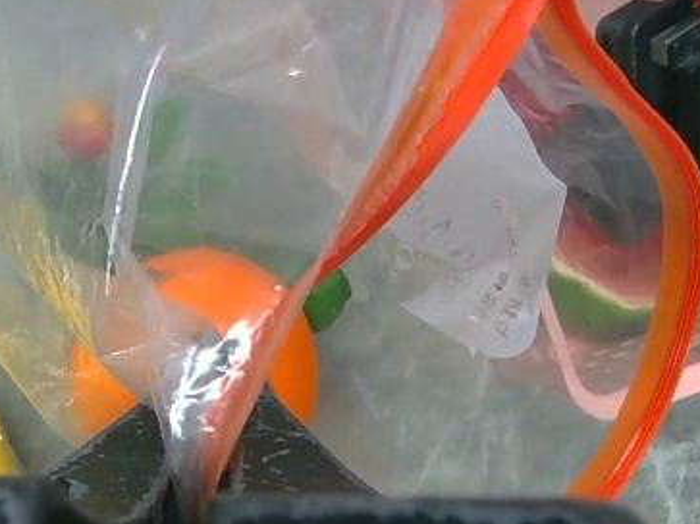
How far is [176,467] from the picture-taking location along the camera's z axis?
0.268 ft

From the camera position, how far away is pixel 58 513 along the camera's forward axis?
38mm

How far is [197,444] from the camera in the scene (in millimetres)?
88

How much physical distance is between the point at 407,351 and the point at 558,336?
0.289 ft

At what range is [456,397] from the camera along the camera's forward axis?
0.373 meters

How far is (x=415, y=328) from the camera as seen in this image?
0.371 metres

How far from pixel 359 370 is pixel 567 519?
0.330 metres

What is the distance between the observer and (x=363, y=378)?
1.190ft

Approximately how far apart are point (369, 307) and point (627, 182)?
12.5 cm

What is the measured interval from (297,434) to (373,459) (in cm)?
27.6

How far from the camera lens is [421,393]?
1.210 feet

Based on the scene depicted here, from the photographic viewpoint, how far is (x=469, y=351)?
37.7 centimetres

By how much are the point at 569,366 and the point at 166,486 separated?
246 mm

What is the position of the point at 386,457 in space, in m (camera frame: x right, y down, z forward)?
(0.017, 0.092, 0.362)

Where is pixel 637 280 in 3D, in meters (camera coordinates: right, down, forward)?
(0.129, 0.008, 0.360)

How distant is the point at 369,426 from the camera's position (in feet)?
1.184

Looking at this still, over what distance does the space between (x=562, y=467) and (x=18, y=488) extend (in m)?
0.377

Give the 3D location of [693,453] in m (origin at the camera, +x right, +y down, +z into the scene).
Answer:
(0.171, 0.096, 0.400)
